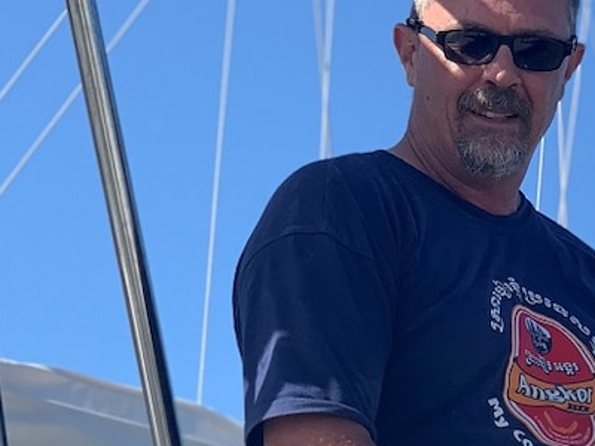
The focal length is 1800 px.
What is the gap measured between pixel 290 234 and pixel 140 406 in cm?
245

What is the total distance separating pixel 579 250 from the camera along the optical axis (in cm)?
231

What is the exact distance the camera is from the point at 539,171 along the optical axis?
3.00 metres

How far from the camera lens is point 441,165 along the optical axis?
2.16 meters

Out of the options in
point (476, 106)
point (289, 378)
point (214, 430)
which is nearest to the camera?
point (289, 378)

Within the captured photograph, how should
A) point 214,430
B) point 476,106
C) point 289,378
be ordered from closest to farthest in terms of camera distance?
1. point 289,378
2. point 476,106
3. point 214,430

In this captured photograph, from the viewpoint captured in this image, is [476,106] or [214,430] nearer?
[476,106]

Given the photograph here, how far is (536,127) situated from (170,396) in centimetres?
56

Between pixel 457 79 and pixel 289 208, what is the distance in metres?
0.33

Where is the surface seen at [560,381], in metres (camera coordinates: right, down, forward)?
(0.29, 0.18, 2.00)

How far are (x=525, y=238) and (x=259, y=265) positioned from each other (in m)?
0.42

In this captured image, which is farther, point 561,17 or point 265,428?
point 561,17

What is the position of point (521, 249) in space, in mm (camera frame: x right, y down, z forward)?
(267, 31, 2143)

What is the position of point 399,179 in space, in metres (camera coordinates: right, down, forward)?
(0.12, -0.05, 2.08)

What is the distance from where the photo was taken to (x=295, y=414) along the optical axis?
1.77 meters

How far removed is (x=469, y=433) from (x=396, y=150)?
0.45 m

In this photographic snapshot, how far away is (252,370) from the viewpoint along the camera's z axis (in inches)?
73.6

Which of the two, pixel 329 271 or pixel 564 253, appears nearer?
pixel 329 271

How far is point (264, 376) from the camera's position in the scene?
181 centimetres

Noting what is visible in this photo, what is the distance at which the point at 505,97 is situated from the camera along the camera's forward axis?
212cm

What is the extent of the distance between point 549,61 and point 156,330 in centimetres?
58

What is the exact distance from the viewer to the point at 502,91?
6.96ft

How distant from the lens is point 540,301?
6.79ft
